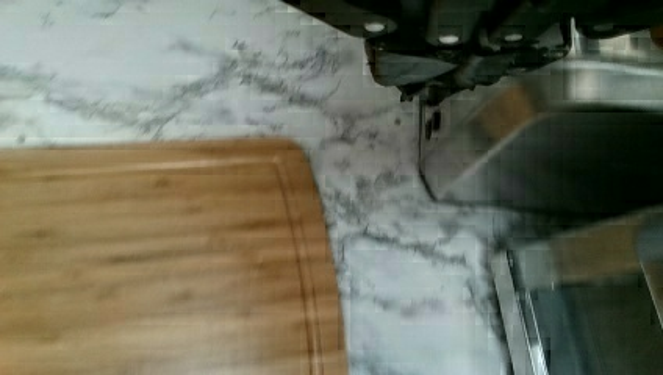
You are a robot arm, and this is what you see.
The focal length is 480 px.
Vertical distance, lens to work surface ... 37 cm.
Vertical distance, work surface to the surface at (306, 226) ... 2 cm.
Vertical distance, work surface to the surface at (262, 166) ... 2 cm.
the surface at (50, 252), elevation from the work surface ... 2 cm.
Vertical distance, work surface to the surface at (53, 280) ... 2 cm.
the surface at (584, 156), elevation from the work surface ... 12 cm.
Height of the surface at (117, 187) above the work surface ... 2 cm.
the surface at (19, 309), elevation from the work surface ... 2 cm.
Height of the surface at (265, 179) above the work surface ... 2 cm.
